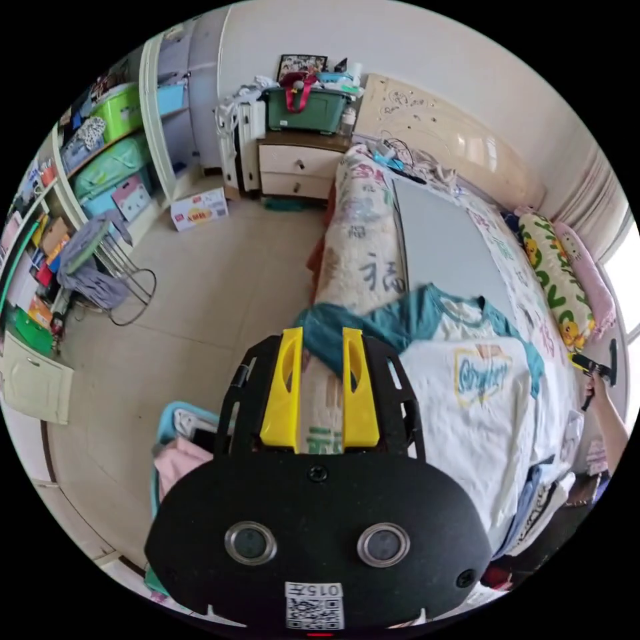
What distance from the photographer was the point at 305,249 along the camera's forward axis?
140.6cm

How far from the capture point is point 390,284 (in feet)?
1.789

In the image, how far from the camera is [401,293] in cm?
53.4

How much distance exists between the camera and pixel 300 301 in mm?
1211

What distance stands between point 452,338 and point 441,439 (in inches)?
10.98

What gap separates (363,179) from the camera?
0.863 m

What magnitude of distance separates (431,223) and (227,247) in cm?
143.3

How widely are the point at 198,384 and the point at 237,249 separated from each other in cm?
104.0

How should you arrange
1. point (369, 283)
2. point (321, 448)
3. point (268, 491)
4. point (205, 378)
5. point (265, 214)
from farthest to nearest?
point (265, 214), point (205, 378), point (369, 283), point (321, 448), point (268, 491)

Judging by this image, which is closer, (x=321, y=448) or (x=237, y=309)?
(x=321, y=448)

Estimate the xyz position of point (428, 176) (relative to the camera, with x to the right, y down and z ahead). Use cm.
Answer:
(86.1, -122.1, 108.7)

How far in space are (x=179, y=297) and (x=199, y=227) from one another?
2.590ft

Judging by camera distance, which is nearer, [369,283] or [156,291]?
[369,283]

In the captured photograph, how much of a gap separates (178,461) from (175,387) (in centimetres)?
68.8

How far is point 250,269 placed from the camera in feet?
4.189

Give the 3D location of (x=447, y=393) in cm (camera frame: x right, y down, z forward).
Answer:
(31.4, 16.7, 39.7)

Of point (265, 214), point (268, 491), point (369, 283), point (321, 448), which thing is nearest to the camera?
point (268, 491)

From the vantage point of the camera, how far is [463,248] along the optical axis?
0.705m

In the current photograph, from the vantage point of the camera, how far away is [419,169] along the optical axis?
1.061m

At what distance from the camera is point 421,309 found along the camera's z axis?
1.623 feet

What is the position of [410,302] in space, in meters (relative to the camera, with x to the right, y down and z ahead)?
(0.251, -0.069, 0.502)

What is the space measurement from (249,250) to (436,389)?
1481mm

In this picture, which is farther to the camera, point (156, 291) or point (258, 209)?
point (258, 209)
